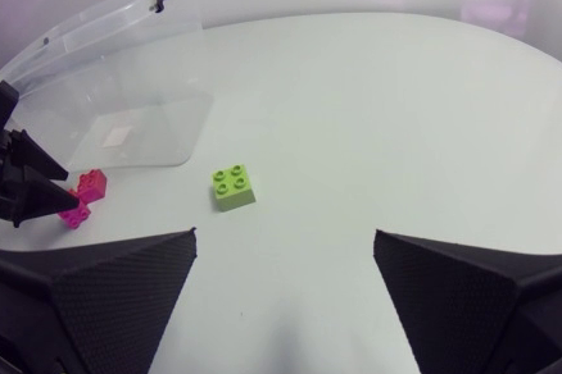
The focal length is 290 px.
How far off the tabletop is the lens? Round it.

The camera is at 20 centimeters.

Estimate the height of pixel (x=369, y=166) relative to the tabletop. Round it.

Its height is 0 centimeters.

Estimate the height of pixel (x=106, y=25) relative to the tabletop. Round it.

Its height is 17 centimeters.

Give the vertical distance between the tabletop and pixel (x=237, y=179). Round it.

Its height is 2 centimeters.

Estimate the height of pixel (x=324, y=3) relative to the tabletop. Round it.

It's 2 centimeters up.

